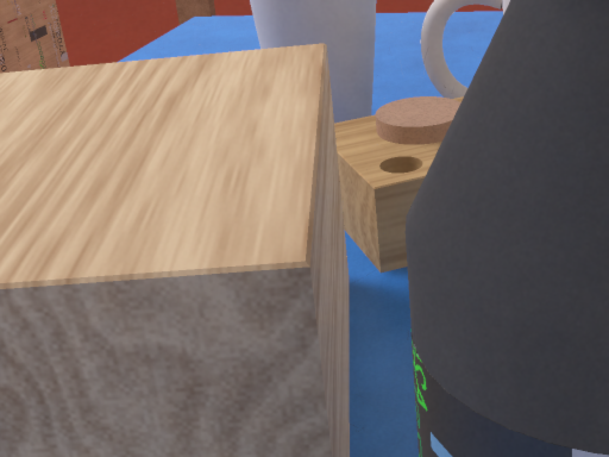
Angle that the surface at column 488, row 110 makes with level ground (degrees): 64
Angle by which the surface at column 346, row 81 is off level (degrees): 83
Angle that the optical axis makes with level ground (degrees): 26
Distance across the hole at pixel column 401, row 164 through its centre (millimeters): 16
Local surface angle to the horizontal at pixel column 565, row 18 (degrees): 64
